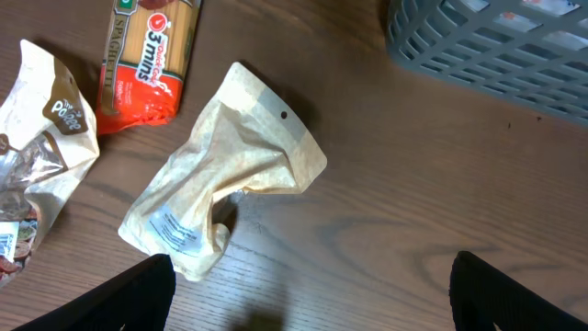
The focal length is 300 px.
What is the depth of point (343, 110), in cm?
34.1
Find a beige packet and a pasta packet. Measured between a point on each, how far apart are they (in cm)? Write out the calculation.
Beige packet: pixel (252, 152), depth ≈ 29.4 cm
Pasta packet: pixel (148, 51), depth ≈ 29.5 cm
Offset across the image ≈ 14.4 cm
Depth offset = 29.5 - 29.4 = 0.1 cm
Total distance = √(offset across the image² + depth offset²) = √(14.4² + 0.1²) = 14.4 cm
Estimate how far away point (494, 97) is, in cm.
34.8
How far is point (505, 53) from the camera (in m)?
0.223
